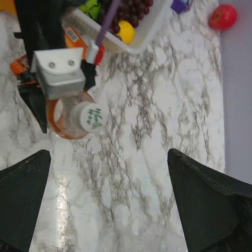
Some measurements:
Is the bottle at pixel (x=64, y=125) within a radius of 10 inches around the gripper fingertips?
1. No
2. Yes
2
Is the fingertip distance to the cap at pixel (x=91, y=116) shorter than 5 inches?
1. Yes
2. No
1
